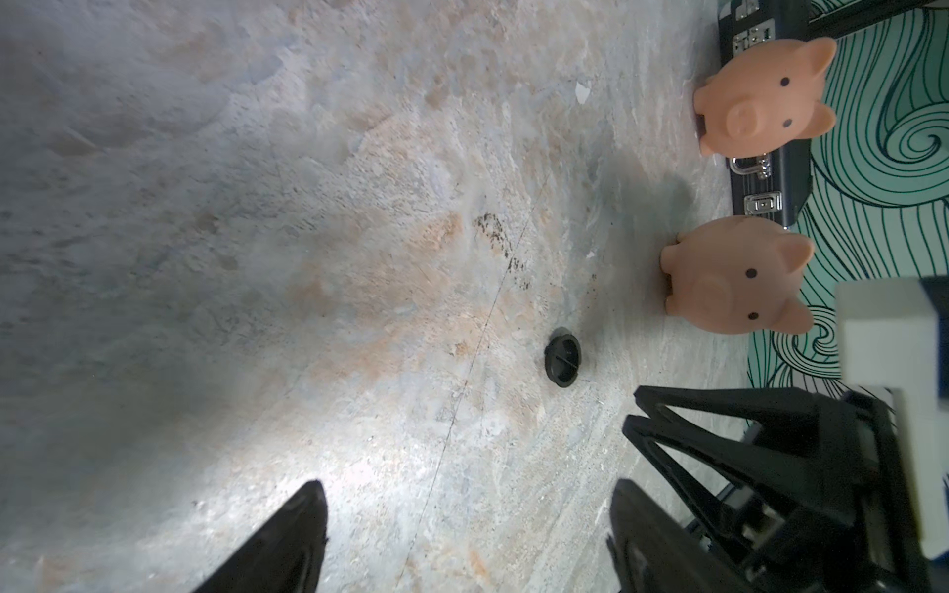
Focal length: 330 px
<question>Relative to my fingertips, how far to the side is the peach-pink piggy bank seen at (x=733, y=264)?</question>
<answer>About 233 millimetres to the right.</answer>
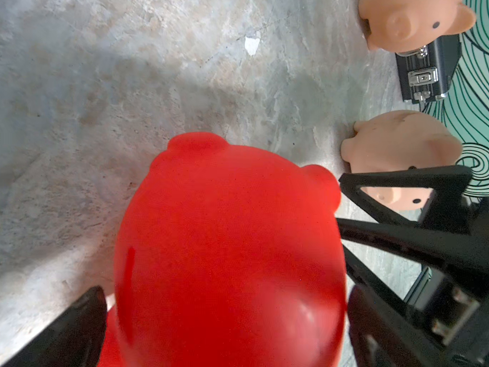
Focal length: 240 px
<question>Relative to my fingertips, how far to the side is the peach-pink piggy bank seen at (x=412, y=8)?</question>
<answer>About 228 millimetres to the right.</answer>
